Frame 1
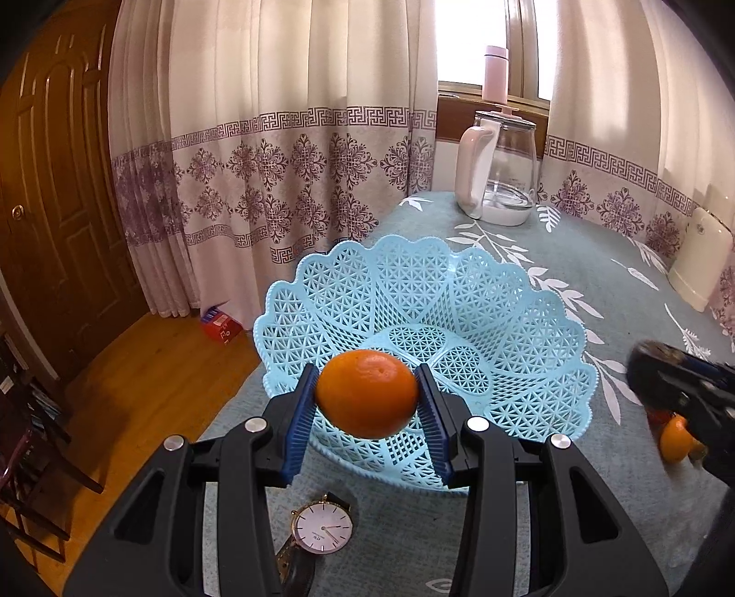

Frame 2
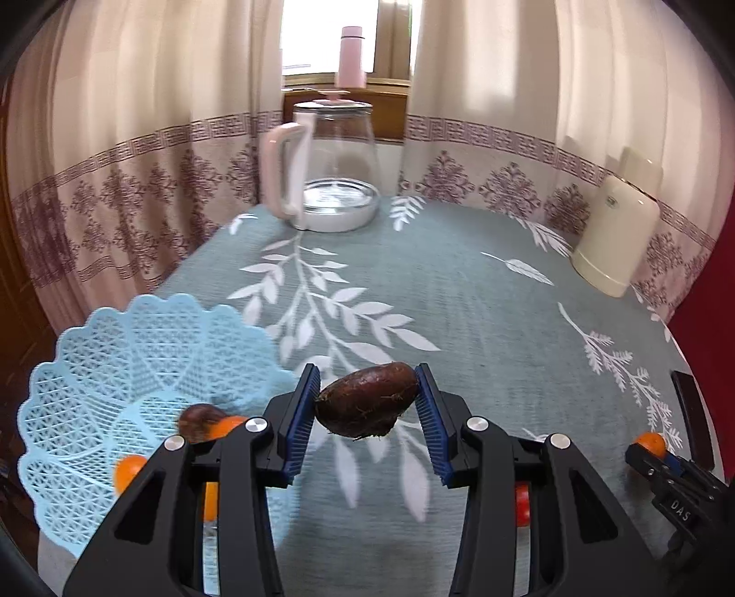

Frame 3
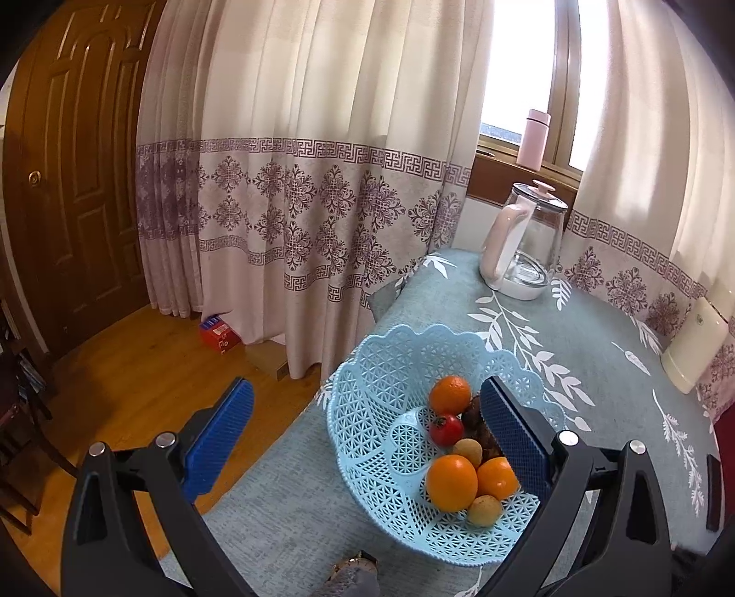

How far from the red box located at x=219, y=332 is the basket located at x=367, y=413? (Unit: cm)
Around 116.9 centimeters, point to point.

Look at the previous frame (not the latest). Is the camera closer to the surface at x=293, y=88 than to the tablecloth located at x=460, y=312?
no

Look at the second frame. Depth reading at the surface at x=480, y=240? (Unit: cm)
Around 40.9 centimeters.

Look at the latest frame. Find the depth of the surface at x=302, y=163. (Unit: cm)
I'd say 66.7 centimeters.

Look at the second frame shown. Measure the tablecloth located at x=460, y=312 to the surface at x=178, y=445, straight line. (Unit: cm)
approx 27.1 centimeters

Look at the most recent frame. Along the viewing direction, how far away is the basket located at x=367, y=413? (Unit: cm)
21.5 centimeters.

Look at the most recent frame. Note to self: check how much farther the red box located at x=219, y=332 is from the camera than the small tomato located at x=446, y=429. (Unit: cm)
96.6 centimeters.

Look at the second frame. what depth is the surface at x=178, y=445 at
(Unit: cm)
It's about 6.0 centimeters away.

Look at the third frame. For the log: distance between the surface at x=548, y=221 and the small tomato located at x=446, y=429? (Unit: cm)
It comes to 41.0 centimeters.

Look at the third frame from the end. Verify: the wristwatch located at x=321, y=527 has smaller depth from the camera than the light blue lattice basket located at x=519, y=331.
yes

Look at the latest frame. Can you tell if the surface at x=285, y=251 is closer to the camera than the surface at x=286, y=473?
no

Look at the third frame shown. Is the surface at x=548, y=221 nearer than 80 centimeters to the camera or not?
yes

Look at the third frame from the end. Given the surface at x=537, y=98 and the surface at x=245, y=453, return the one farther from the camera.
I think the surface at x=537, y=98.

